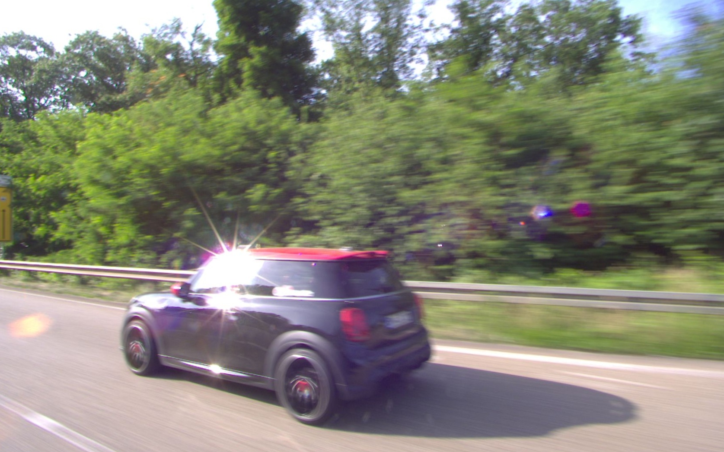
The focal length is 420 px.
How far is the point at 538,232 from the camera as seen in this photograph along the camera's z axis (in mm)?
11128

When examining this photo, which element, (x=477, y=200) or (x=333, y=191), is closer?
(x=477, y=200)

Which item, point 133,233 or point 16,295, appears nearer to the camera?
point 16,295

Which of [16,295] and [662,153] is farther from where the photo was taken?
[16,295]

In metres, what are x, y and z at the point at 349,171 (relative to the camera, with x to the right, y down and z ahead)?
(-0.36, -1.58, 12.99)

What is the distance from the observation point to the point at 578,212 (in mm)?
12377

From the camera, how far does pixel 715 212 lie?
30.8ft

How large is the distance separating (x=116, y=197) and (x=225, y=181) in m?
3.99

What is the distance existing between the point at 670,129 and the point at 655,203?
217 cm

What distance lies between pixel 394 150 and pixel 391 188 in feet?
3.90

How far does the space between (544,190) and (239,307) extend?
873 cm

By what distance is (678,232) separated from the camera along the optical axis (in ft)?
31.9

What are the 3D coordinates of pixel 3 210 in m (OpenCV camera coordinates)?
(-20.01, -0.79, 24.05)

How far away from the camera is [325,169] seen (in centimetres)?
1451

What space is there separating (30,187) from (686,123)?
98.6 feet

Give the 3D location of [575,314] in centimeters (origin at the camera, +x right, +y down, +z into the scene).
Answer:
(355, 142, 697)

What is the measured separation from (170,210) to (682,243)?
51.9 ft

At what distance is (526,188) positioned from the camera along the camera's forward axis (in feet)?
40.9

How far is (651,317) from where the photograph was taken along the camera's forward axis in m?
6.50

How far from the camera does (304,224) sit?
53.5 feet

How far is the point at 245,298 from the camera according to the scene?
4.07 m

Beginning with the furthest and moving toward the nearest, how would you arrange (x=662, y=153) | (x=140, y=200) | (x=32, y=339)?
1. (x=140, y=200)
2. (x=662, y=153)
3. (x=32, y=339)

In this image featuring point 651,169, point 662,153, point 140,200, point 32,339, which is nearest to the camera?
point 32,339
